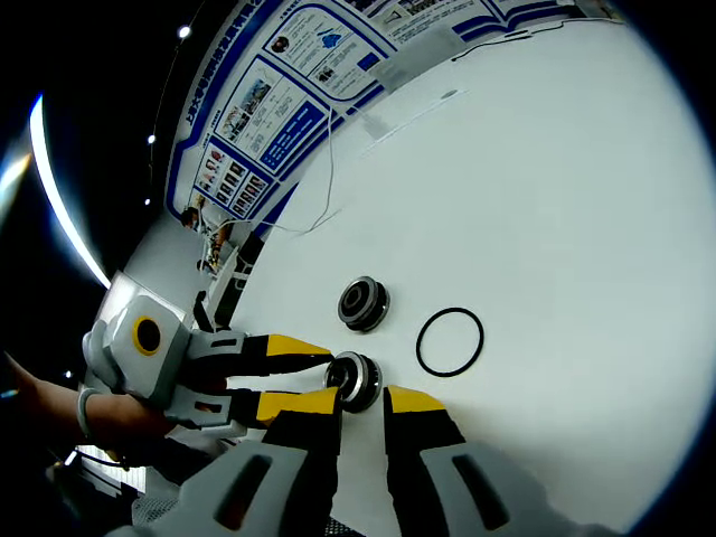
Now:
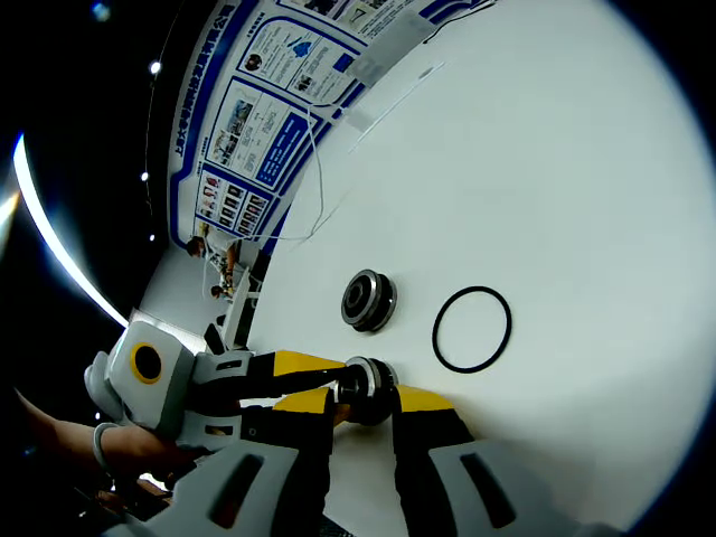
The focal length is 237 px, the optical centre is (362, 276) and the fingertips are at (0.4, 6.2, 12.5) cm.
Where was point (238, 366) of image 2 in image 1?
[233, 344]
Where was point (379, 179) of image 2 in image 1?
[388, 193]
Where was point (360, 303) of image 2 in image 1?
[357, 306]
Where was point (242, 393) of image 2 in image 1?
[233, 370]
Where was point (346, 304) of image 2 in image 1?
[343, 304]
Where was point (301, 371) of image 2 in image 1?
[291, 354]
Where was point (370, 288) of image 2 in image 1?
[368, 294]
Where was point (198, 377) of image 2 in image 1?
[192, 352]
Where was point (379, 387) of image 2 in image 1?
[366, 380]
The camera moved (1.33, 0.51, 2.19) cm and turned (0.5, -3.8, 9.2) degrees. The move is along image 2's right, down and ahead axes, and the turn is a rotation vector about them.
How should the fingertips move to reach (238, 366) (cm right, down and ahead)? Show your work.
Same point in image 1: (233, 344)
Lens distortion: too large to triangulate
Depth: about 14.7 cm
Right of the camera: about -9.0 cm
Down from the camera: about 6.6 cm
From the fingertips = (right, down, depth) - fingertips = (-9.0, 6.6, 14.7) - (0.4, 6.2, 12.5) = (-9.4, 0.4, 2.2) cm
Between the fingers? no
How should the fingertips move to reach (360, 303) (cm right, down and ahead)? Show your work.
Same point in image 1: (357, 306)
Lens distortion: small
With the camera's turn undone = (357, 306) rotated by (-0.5, 3.8, -9.2) degrees = (378, 307)
Disparity in x = 378 - 360 = 18 px
Pixels from centre = 378 - 362 = 16 px
Depth = (focal length * move right - pixels from centre * move ahead) / disparity = (237 * 1.33 - 16 * 2.19) / 18 = (315.21 - 35.04) / 18 = 280.17 / 18 = 15.6 cm
Right of the camera = (x - centre x) * depth / focal length = (360 - 362) * 15.6 / 237 = -0.1 cm
Down from the camera = (y - centre y) * depth / focal length = (303 - 276) * 15.6 / 237 = 1.8 cm
From the fingertips = (right, down, depth) - fingertips = (-0.1, 1.8, 15.6) - (0.4, 6.2, 12.5) = (-0.5, -4.4, 3.1) cm
Between the fingers? no
